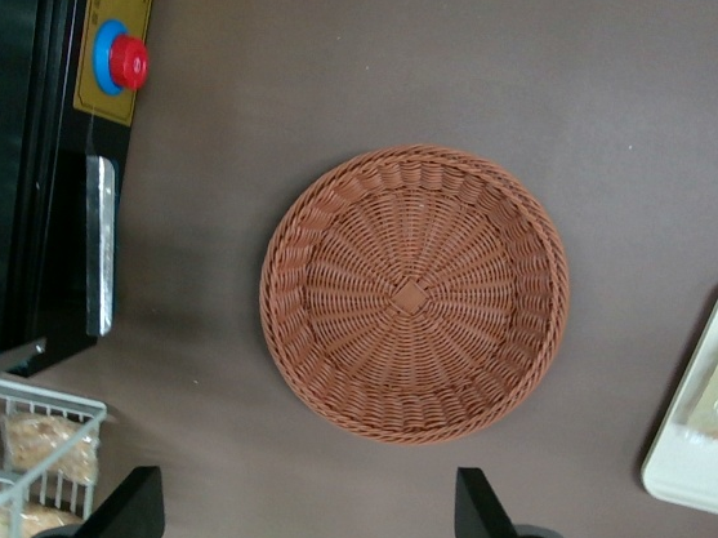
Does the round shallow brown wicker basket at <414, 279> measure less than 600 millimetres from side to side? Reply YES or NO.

YES

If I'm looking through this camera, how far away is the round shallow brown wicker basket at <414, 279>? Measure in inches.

Around 20.2 inches.

